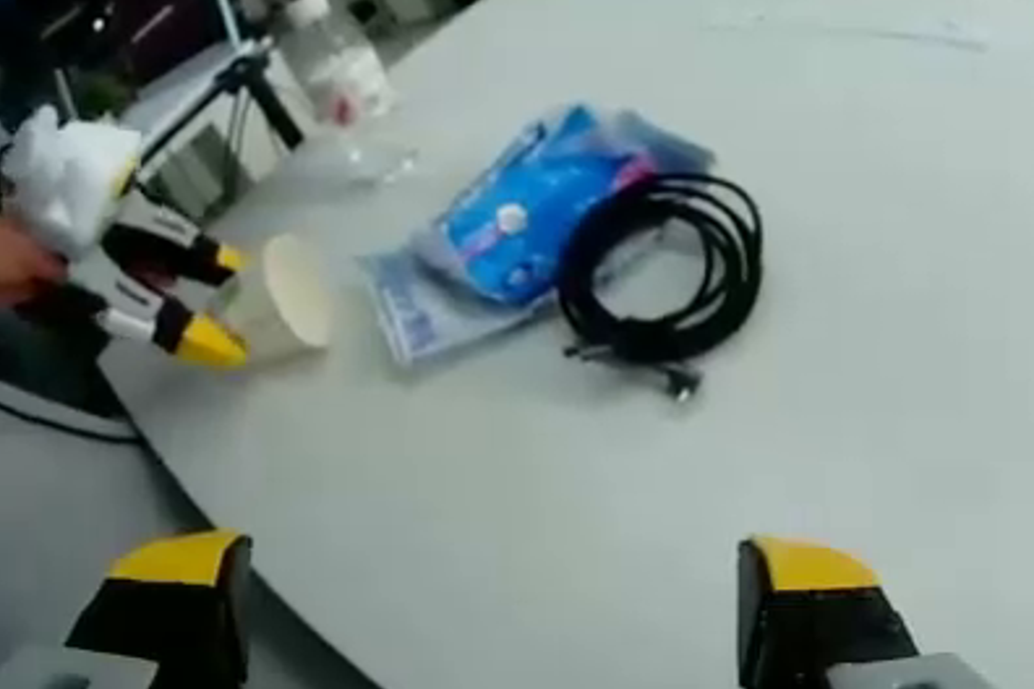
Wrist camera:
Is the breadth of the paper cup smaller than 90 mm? yes
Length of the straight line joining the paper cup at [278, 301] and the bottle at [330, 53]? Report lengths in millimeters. 214 mm
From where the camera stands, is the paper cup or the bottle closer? the paper cup
